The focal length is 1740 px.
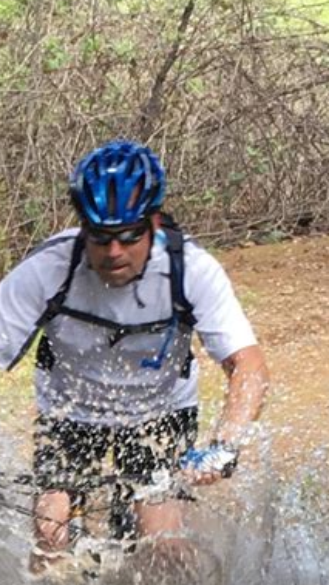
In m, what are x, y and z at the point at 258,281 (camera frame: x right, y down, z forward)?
(0.85, -0.10, 15.75)

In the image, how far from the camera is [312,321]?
14190 millimetres

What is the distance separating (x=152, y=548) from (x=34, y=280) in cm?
106

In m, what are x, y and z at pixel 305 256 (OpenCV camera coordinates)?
(1.34, -0.34, 16.50)

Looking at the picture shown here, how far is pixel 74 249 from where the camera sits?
5918 millimetres

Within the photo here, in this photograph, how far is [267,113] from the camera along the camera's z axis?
1739 centimetres

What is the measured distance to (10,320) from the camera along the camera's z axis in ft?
19.1

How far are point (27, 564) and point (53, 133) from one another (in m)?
11.5

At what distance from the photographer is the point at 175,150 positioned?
1765 cm

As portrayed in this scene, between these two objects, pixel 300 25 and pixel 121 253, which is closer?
pixel 121 253

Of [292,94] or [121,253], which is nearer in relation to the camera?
[121,253]

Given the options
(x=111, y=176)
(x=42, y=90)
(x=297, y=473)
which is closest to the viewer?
(x=111, y=176)

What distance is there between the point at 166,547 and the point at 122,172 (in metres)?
1.38

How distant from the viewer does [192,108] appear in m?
17.6

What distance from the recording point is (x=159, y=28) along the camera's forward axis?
1781cm

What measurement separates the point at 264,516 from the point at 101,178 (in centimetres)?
217

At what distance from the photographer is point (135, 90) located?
17.5 meters

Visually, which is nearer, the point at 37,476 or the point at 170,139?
the point at 37,476

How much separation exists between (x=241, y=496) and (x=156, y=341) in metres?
1.61

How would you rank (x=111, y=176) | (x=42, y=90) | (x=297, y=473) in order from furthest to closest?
(x=42, y=90)
(x=297, y=473)
(x=111, y=176)

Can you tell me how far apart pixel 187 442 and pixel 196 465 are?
746 millimetres

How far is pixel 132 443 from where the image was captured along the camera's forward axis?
5.92 meters

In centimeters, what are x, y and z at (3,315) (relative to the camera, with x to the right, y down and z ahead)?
(-54, 8, 581)
